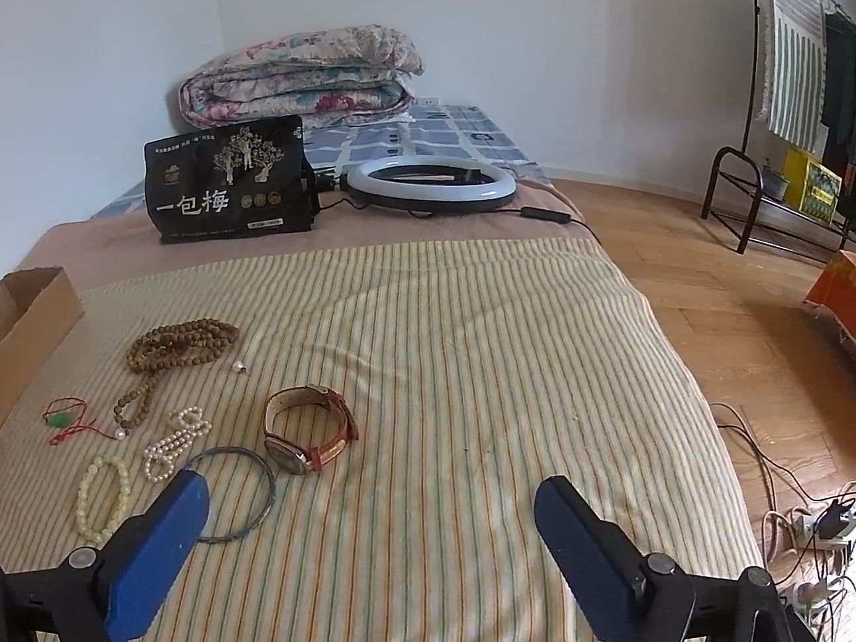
Between the brown-strap watch and the black snack bag at (238, 179), the bigger one in real life is the black snack bag.
the on-screen vertical direction for getting the striped cloth at (396, 609) to the brown-strap watch is up
Horizontal move in the image needed to bring the striped cloth at (396, 609) to the black snack bag at (238, 179): left.
For the striped cloth at (396, 609) versus the black snack bag at (238, 179) in the camera frame, the vertical direction is down.
